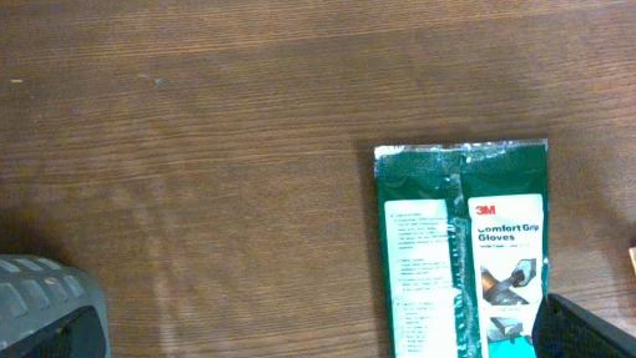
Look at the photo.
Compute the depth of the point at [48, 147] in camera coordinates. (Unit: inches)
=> The range from the camera to the point at [48, 147] is 13.6 in.
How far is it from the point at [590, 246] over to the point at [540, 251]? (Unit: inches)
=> The Euclidean distance from the point at [590, 246] to the point at [540, 251] measures 2.0 in.
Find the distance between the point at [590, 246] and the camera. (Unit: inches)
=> From where the picture was taken, the point at [590, 246] is about 13.4 in away.
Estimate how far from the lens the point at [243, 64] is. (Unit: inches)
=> Looking through the camera, the point at [243, 64] is about 14.0 in away.
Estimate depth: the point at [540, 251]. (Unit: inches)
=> The camera depth at the point at [540, 251] is 12.9 in.
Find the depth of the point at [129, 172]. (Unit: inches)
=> Measured from the camera, the point at [129, 172] is 13.6 in away.
